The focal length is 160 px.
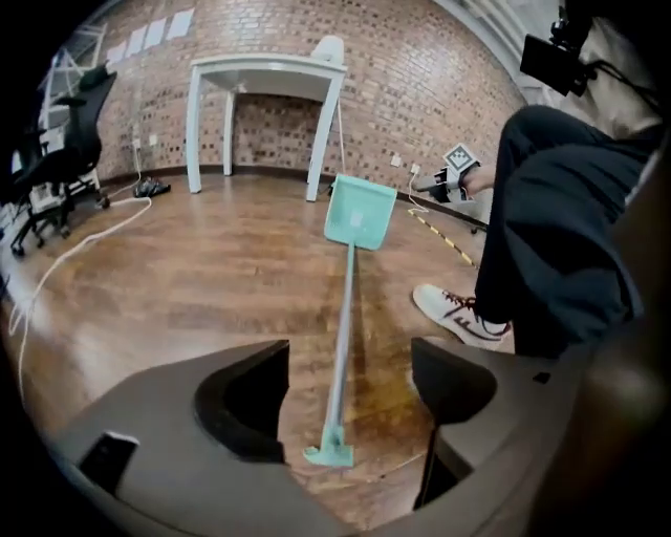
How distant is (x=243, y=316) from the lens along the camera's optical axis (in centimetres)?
28.4

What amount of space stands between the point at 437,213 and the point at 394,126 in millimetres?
1066

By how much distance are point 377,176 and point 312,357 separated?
61.37 inches

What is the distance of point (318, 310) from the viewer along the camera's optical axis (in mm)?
346

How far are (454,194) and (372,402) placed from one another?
52.0cm

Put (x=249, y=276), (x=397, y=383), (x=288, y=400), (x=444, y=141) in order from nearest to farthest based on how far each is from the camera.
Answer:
1. (x=288, y=400)
2. (x=397, y=383)
3. (x=249, y=276)
4. (x=444, y=141)

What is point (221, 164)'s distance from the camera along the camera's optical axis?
99.1cm

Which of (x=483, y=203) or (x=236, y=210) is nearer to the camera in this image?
(x=236, y=210)

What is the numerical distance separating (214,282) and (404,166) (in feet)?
5.60

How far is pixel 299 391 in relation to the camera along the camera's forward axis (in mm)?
212

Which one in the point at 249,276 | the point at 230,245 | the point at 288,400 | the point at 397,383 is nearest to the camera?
the point at 288,400

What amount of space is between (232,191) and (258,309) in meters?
0.84

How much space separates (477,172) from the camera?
293mm

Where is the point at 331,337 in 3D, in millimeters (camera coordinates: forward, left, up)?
(305, 19, -145)

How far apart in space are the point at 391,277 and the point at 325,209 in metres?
0.54

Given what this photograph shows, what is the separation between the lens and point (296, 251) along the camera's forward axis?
1.610 ft

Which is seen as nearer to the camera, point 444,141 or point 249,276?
point 249,276

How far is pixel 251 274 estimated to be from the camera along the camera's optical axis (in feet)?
1.22

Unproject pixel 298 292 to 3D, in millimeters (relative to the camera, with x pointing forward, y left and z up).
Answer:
(372, 104, -63)

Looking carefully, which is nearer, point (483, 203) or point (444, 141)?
point (444, 141)

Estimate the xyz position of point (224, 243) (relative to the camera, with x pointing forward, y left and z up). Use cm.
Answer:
(42.7, 36.3, 6.9)

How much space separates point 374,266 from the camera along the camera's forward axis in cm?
53.3

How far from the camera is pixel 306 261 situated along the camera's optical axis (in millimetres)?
465
